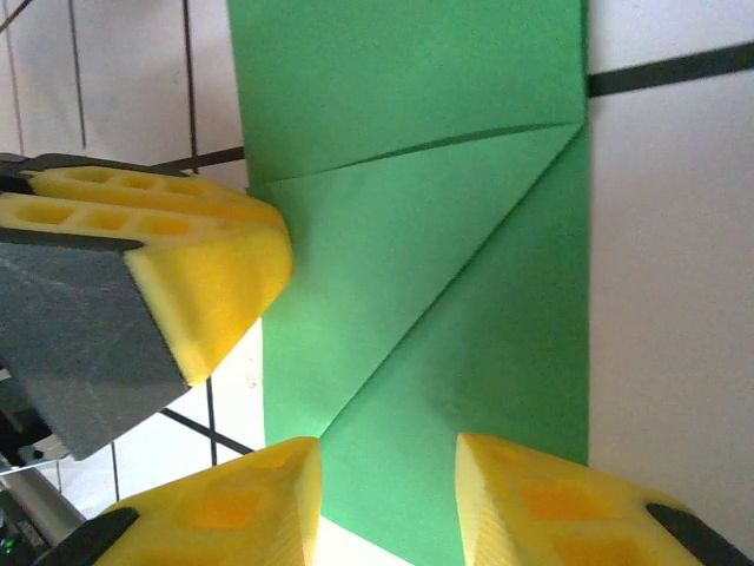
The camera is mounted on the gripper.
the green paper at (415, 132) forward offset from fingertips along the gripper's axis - 4.0 centimeters
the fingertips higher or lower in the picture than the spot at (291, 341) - lower
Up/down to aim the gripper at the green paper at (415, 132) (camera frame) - up
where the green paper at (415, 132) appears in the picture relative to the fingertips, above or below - above
